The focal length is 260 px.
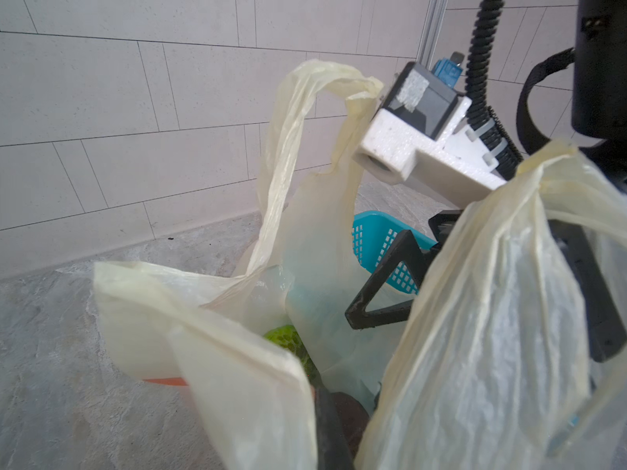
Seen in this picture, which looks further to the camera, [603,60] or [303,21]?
[303,21]

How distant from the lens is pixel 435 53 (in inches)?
28.18

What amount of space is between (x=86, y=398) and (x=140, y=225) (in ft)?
1.07

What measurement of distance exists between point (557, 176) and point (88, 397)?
0.45 meters

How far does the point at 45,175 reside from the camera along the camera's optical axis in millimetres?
431

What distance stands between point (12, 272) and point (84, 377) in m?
0.27

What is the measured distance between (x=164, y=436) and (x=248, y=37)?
0.59 meters

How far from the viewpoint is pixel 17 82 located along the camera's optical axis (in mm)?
371

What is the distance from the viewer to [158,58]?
442 mm

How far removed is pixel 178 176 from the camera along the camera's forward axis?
21.36 inches

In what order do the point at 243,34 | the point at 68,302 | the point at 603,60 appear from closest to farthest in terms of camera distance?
the point at 603,60
the point at 68,302
the point at 243,34

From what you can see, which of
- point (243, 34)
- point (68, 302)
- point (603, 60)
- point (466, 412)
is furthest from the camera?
point (243, 34)

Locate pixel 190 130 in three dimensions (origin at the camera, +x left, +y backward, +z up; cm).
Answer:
(23.9, -51.7, 18.9)

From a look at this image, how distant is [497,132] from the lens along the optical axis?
0.457ft

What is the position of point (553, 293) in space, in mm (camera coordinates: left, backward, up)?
(-67, -72, -15)

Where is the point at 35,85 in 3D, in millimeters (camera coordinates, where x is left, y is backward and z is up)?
(396, -382, 199)

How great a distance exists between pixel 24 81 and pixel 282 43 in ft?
1.34

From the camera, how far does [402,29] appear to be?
2.199 feet

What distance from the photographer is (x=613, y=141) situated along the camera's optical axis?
0.456ft

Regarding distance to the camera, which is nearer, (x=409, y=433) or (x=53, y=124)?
(x=409, y=433)

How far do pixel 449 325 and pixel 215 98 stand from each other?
1.853ft

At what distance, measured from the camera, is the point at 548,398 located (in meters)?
0.07

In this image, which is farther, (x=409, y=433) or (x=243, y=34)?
(x=243, y=34)
